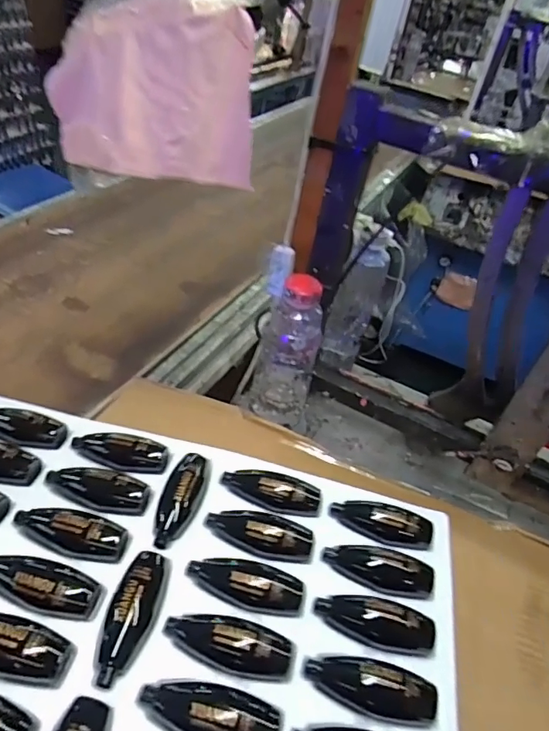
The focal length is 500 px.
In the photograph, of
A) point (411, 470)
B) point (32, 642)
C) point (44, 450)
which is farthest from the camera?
point (411, 470)

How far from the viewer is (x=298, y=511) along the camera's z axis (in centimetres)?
51.6

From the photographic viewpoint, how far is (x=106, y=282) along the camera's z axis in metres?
0.900

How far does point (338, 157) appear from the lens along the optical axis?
1.557ft

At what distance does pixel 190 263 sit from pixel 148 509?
0.623m

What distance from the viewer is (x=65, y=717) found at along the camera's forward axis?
0.355 m

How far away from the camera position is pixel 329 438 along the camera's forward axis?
2.107ft

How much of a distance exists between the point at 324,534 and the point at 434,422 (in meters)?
0.207

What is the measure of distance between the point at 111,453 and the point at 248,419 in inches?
6.49

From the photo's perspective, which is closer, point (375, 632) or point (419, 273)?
point (375, 632)

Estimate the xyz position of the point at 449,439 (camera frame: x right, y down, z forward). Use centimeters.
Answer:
(20.3, 8.6, 58.5)

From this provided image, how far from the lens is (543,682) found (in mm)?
434

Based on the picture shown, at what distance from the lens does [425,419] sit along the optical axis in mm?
613

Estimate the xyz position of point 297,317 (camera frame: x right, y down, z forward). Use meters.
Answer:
(0.025, -0.051, 0.543)

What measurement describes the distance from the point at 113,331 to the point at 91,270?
0.199 metres

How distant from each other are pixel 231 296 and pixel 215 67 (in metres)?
0.544

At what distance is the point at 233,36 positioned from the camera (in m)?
0.368

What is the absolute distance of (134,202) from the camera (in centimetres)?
114.4

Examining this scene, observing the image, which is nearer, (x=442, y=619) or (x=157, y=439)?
(x=442, y=619)

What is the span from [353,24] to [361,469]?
0.444 m

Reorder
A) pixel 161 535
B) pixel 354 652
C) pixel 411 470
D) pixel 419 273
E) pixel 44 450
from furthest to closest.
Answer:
1. pixel 419 273
2. pixel 411 470
3. pixel 44 450
4. pixel 161 535
5. pixel 354 652

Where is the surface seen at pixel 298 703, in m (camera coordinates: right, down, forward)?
(0.019, 0.262, 0.391)

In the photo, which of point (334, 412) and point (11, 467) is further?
point (334, 412)
